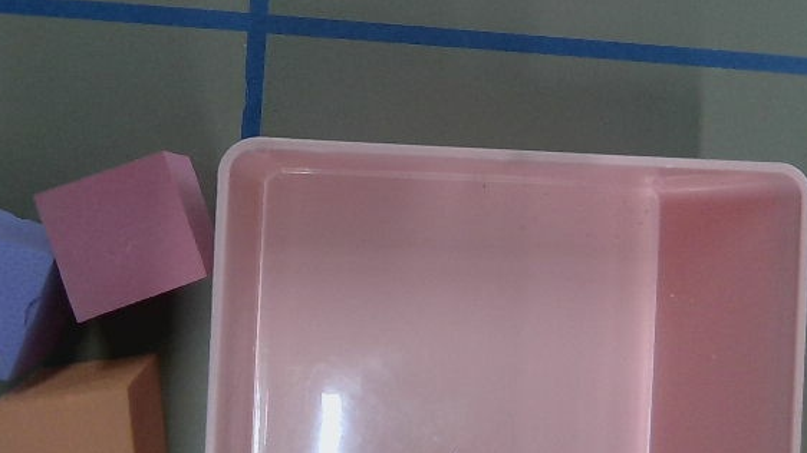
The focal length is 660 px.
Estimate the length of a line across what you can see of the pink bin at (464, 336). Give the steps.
True size ≈ 24.9 cm
Edge pixels: (212, 331), (802, 357)
Apparent size = √((802 - 212)² + (357 - 331)²) = 591 px
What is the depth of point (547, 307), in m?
0.372
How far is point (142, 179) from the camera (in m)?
0.297
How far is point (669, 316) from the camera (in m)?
0.365
